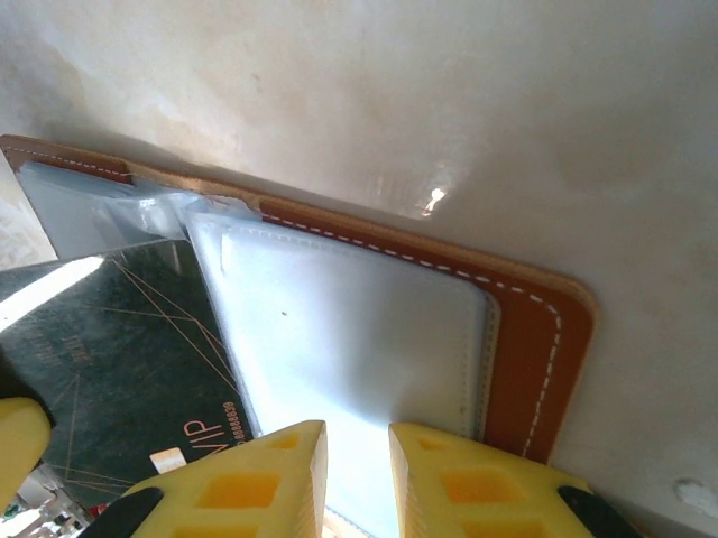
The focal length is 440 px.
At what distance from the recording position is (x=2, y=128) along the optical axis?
0.469 ft

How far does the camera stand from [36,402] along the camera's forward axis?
0.346ft

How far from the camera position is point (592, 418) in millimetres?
68

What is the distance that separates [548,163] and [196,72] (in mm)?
61

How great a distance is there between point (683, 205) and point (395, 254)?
0.118 ft

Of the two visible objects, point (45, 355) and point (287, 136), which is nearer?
point (287, 136)

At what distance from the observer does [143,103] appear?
91 mm

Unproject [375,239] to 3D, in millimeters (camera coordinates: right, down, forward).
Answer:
(2, -5, 69)

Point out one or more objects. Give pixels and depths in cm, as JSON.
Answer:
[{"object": "dark card", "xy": [100, 348], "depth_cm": 10.1}]

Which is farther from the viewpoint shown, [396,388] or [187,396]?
[187,396]

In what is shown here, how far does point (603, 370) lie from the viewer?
62 mm

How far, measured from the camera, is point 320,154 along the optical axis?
0.233 ft

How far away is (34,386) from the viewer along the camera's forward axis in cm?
10.3

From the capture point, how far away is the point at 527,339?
0.06 m

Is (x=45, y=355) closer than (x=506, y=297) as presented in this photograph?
No

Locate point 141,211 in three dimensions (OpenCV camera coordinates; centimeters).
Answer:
(-4.7, -1.3, 9.4)

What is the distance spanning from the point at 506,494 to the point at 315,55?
2.83 inches
